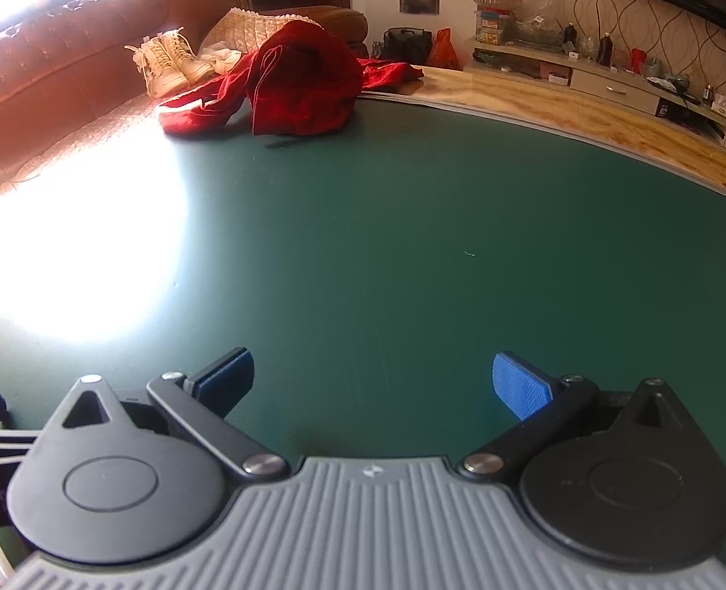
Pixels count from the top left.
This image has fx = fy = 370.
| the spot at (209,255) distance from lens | 235 mm |
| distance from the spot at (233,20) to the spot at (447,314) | 1545 mm |
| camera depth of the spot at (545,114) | 444 mm |
